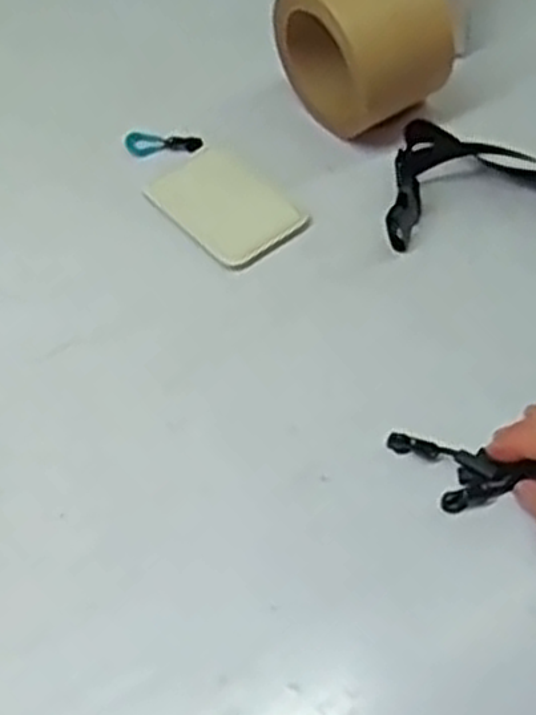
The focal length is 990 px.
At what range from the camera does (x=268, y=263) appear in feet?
2.063

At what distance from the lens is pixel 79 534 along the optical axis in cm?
52.7

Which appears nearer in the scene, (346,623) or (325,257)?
(346,623)

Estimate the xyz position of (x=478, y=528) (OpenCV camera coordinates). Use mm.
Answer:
(109, 89, 503)

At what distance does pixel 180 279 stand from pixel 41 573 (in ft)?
0.667

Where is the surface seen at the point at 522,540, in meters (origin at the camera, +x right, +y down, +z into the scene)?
(0.131, 0.094, 0.497)

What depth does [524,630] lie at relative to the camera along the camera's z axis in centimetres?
47.1

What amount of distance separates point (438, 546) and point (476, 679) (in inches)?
2.77

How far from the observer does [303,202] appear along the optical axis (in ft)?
2.185

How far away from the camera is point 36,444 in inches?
22.27

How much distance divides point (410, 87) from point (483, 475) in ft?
0.904

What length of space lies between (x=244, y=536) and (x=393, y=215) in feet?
0.746

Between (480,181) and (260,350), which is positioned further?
(480,181)

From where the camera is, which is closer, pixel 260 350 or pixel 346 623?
pixel 346 623

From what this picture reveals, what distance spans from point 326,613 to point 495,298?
230 mm

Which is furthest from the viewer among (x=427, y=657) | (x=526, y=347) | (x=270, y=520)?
(x=526, y=347)

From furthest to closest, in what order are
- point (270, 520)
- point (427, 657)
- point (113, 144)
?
point (113, 144) → point (270, 520) → point (427, 657)

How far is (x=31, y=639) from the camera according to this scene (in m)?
0.494

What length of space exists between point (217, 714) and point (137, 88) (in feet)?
1.660

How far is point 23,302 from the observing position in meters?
0.634

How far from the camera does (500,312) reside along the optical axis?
1.956 feet

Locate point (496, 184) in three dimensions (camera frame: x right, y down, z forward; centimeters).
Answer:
(15.1, -11.5, 64.7)

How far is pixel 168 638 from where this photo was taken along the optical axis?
48.4 cm
